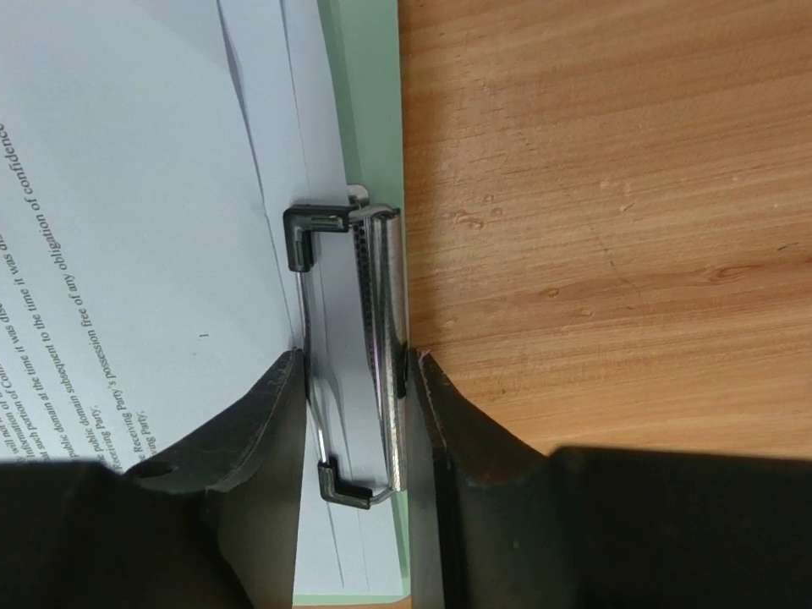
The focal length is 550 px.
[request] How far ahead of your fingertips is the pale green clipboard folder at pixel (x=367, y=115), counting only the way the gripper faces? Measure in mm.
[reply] 26
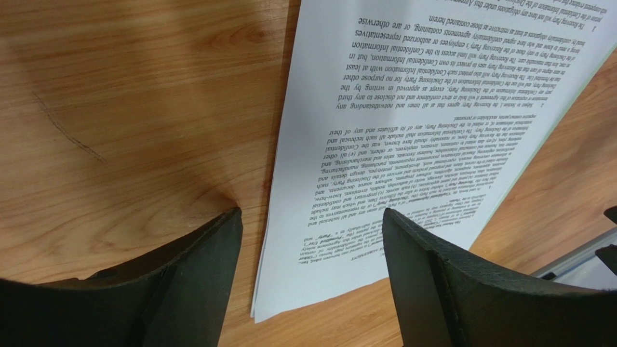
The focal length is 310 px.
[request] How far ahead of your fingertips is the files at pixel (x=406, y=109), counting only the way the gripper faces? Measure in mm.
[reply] 43
